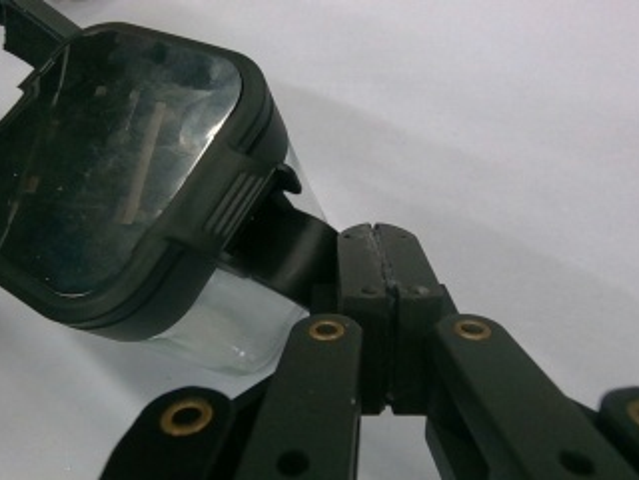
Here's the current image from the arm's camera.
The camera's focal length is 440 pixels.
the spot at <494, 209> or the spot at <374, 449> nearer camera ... spot at <374, 449>
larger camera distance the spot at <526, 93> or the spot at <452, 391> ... spot at <526, 93>
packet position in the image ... can't see any packet
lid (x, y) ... <98, 163>
